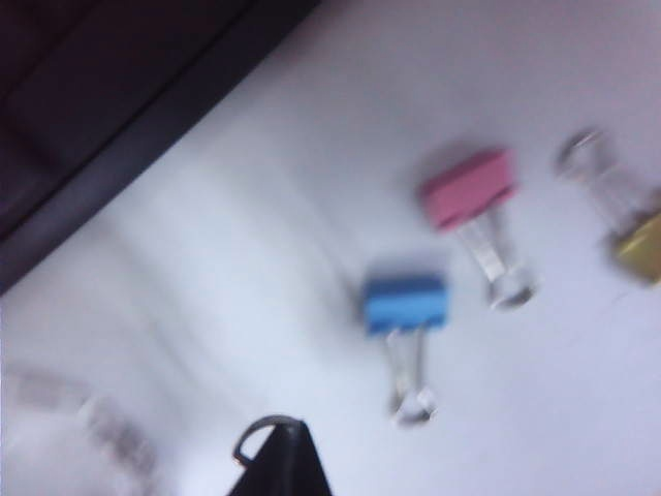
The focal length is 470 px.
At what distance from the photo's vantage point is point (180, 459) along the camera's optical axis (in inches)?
6.18

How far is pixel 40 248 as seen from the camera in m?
0.132

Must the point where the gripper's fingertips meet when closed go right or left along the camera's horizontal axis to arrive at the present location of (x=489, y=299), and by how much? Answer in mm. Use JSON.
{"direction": "right", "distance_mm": 57}

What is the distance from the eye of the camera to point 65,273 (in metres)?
0.146

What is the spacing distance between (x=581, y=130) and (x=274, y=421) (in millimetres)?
133

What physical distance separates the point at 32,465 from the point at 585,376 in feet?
0.609

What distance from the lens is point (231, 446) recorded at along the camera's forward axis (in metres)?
0.157

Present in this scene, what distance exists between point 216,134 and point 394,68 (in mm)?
56

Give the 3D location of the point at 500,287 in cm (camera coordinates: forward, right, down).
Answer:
(14.9, 5.1, 1.2)

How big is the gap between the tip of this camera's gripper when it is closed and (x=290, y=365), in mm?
58

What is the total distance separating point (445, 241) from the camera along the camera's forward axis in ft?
0.481

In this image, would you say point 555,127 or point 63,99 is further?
point 555,127

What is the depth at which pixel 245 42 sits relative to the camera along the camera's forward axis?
0.405 feet

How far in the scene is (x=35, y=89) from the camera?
11.6 cm

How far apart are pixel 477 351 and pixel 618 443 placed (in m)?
0.059

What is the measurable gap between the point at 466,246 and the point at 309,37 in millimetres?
78

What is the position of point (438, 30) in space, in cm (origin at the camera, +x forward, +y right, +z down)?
(13.6, 2.9, -6.3)

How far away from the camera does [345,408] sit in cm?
15.5

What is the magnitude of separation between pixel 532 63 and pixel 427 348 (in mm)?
92

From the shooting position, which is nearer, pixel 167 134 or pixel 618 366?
pixel 167 134

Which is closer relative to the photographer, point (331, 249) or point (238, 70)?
point (238, 70)

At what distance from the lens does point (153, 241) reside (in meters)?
0.145

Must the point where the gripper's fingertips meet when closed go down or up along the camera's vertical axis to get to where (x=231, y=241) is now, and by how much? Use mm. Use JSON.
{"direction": "up", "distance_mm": 40}

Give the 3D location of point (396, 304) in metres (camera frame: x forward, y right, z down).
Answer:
(0.141, 0.017, 0.017)

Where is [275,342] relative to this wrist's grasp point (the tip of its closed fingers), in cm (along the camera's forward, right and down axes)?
(5.6, -1.1, -0.8)
